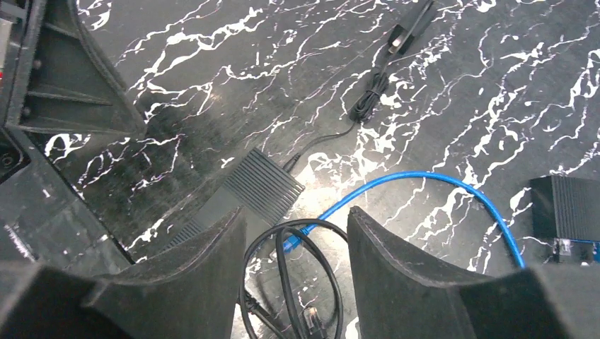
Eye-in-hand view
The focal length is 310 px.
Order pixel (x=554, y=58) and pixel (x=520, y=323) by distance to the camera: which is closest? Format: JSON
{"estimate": "pixel (x=520, y=323)"}

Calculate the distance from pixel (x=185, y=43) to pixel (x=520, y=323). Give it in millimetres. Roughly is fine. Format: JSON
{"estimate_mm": 388}

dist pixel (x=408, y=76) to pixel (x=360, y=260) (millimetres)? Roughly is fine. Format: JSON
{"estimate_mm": 306}

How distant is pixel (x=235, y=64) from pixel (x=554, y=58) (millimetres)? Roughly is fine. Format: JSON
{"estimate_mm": 398}

